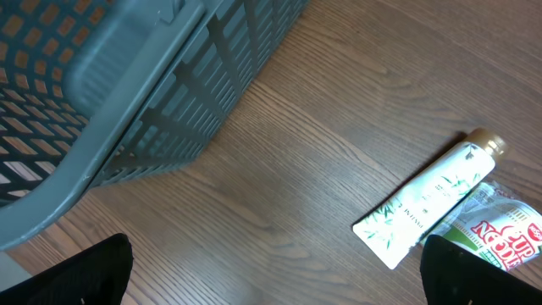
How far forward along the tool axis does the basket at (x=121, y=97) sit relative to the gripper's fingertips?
6.6cm
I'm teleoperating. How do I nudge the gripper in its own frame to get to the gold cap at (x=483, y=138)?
Right by 26.8cm, then down by 6.3cm, then forward by 24.9cm
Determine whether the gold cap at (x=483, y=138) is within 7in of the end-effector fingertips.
No
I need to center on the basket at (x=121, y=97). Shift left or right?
Left
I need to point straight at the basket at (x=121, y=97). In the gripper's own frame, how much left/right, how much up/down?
Left by 7.6cm, then up by 3.6cm
